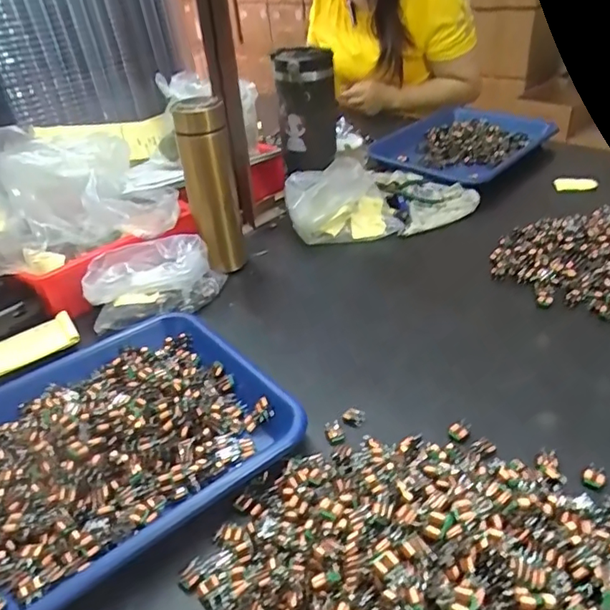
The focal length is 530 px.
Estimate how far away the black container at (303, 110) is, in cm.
80.7
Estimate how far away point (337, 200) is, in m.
0.750
